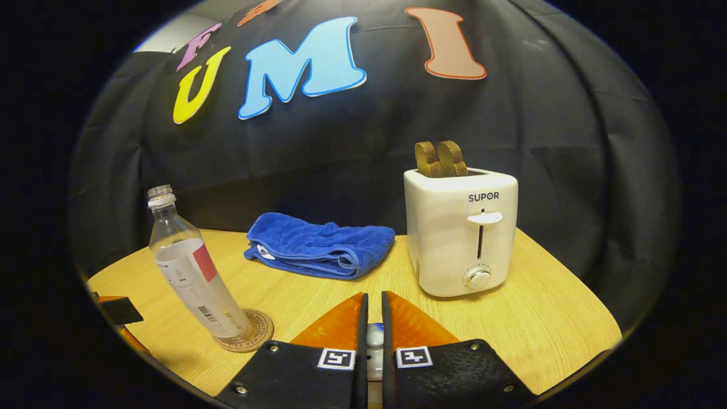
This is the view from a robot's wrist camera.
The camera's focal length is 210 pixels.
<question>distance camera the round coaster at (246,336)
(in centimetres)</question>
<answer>I'd estimate 15.9 cm.</answer>
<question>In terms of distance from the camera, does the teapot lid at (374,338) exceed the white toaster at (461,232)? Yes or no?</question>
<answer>No</answer>
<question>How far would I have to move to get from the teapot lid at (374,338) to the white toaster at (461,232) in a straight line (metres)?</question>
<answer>Roughly 0.152 m.</answer>
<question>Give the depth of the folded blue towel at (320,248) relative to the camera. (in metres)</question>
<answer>0.361 m, roughly.</answer>
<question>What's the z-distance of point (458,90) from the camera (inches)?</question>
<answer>Roughly 14.3 in.</answer>
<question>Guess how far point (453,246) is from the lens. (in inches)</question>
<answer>Roughly 7.8 in from the viewpoint.</answer>
